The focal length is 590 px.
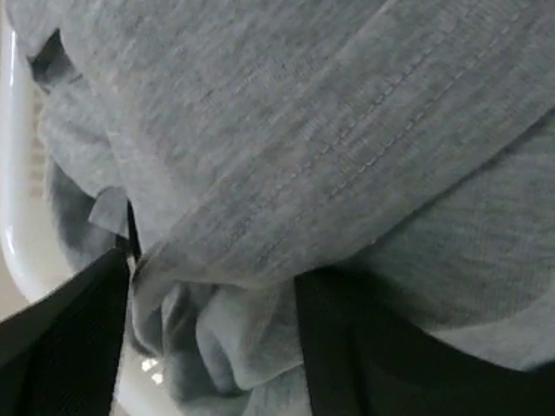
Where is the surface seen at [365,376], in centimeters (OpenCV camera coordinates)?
(1.1, 2.1, 7.4)

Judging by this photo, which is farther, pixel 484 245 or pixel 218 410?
pixel 218 410

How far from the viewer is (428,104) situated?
96 mm

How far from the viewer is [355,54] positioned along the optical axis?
9.6 cm

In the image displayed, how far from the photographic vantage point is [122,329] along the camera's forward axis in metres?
0.134

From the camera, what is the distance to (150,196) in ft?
0.417

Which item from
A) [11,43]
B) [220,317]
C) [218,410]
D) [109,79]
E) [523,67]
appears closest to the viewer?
[523,67]

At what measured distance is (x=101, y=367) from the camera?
0.372 feet

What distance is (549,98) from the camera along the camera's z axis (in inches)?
3.77

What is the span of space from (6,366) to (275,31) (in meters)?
0.068

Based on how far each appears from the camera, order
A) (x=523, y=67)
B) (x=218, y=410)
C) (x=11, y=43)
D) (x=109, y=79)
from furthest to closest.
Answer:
(x=11, y=43)
(x=218, y=410)
(x=109, y=79)
(x=523, y=67)

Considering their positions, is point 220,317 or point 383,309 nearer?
point 383,309

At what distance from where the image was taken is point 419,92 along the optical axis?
0.095 metres

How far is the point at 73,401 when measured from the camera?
9.5 cm

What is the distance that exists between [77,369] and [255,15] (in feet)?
0.224

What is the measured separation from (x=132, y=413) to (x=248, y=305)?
0.546 ft

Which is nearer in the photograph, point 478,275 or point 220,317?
point 478,275

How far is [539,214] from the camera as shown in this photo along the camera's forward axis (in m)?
0.106

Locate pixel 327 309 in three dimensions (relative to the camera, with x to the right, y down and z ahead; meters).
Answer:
(0.009, 0.018, 0.104)

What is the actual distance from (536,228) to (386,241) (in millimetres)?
26

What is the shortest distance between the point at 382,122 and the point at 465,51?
0.017 m

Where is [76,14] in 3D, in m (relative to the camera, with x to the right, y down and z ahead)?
(-0.042, -0.040, 0.116)
